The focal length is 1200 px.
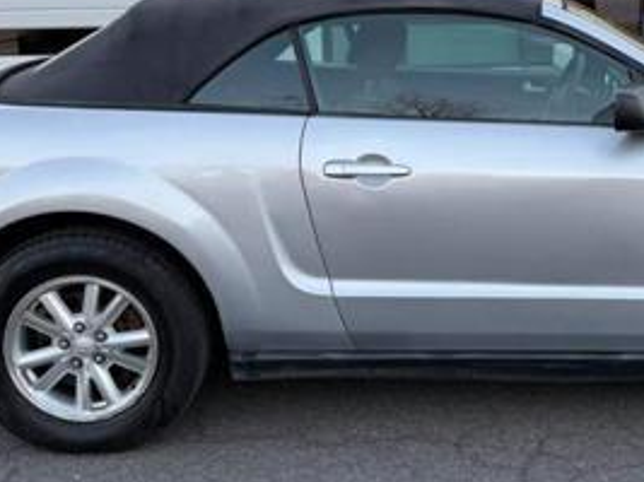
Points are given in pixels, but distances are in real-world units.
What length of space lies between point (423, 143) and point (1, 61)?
2134 millimetres

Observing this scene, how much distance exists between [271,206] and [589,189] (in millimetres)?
1003

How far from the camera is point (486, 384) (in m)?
4.52

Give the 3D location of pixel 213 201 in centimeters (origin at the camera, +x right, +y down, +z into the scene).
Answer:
(-34, -13, 388)

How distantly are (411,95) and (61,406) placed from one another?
4.94ft

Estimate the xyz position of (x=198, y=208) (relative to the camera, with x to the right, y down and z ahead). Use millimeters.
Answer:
(-381, -106, 3880)

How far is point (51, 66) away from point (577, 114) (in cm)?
181

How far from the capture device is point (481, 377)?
395 cm

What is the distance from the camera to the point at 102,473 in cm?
399

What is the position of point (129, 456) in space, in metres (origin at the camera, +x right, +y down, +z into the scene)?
(-0.61, 0.68, 4.08)

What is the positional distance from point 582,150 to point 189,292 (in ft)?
4.37

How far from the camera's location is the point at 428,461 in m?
3.92

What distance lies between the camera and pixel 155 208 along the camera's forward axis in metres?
3.88

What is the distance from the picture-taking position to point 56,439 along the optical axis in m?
4.07

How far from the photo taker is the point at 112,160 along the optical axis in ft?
12.9

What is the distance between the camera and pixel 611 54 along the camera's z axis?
3850 mm

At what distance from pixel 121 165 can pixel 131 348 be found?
1.95 ft

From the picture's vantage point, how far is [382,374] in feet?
13.1
